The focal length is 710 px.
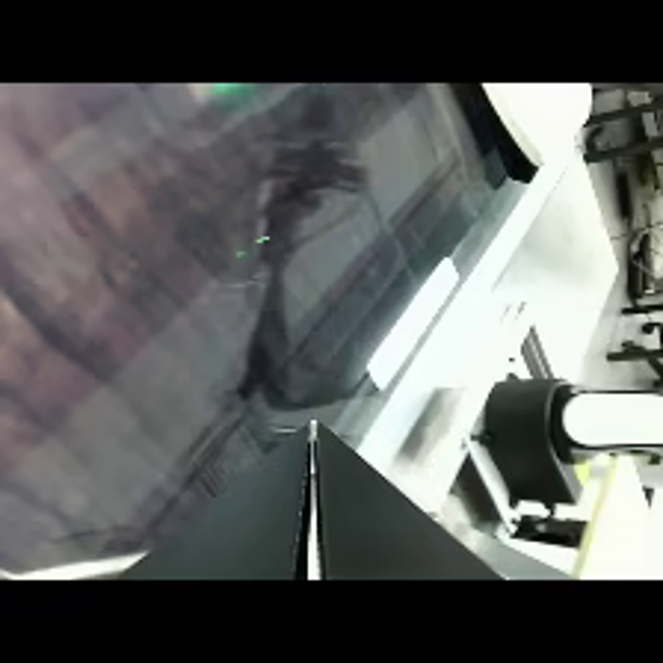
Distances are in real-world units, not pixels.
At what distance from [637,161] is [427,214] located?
3.306 metres

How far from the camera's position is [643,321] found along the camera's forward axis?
137.01 inches

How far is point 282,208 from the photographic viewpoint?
576mm

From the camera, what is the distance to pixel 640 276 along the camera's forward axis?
3.451 m

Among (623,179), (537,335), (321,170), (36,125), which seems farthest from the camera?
(623,179)

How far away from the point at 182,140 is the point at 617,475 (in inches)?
31.37

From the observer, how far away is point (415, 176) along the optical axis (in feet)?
2.394

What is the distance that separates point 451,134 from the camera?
2.575ft

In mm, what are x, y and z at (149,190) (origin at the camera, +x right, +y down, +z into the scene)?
(-107, -102, 478)

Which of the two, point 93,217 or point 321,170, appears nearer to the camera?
point 93,217

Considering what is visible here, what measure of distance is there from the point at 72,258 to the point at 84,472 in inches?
5.14

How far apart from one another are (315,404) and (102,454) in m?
0.206

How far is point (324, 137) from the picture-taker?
620 millimetres

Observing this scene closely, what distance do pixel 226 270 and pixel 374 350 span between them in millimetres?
194

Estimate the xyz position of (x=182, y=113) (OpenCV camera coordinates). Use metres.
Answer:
(-0.089, -0.161, 0.500)

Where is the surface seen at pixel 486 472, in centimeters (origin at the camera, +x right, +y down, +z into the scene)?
(19.0, 13.9, 76.2)

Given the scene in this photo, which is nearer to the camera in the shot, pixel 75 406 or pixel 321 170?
pixel 75 406

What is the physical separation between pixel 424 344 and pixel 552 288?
13.20 inches

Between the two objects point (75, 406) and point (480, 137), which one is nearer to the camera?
point (75, 406)

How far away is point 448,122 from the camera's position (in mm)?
781

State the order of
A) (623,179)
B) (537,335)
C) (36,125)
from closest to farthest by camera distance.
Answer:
(36,125) < (537,335) < (623,179)

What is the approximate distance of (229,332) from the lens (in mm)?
528

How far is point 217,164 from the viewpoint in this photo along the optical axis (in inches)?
20.67
